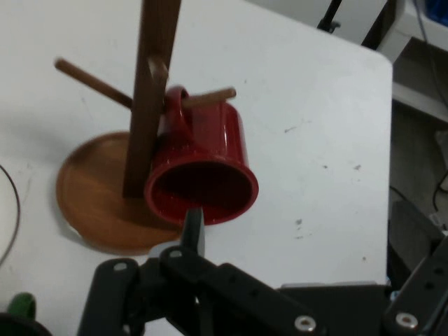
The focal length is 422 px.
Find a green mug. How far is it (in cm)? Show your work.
Location: (23, 306)
Opposite edges: (10, 301), (36, 307)
Size in pixels = √((36 − 10)² + (307 − 301)²) = 27 px
Real size ≈ 1.9 cm
Distance from the camera = focal length × real size ÷ size in pixels = 422 × 1.9 ÷ 27 = 29.7 cm
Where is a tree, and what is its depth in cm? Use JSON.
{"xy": [151, 97], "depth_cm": 31.8}
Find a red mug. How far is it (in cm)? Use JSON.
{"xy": [210, 168], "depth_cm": 42.9}
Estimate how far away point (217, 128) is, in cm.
36.2
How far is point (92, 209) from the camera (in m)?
0.409
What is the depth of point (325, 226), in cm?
48.9
